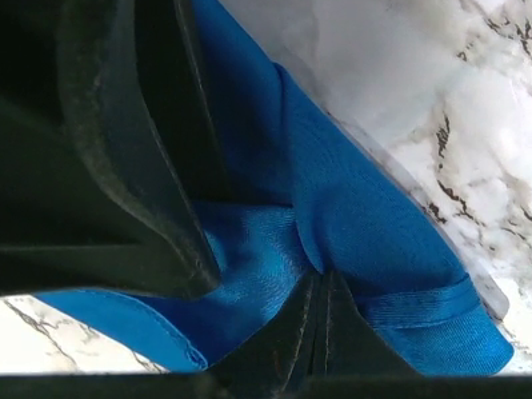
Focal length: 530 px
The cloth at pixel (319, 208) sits 24 millimeters from the gripper's fingertips.
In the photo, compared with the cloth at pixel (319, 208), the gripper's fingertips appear lower.
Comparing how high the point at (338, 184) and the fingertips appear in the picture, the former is higher.
